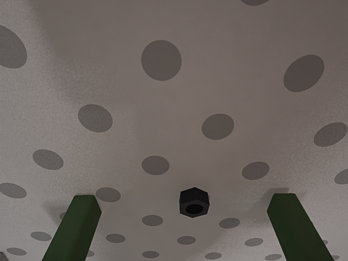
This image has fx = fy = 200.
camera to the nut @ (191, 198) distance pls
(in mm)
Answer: 108 mm.
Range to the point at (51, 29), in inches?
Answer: 2.5 in.
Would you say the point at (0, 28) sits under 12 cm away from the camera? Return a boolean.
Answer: True
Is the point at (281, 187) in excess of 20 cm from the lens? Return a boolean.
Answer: False
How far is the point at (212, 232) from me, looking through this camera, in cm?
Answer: 14.6 cm.
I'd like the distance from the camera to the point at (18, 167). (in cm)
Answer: 10.2 cm.
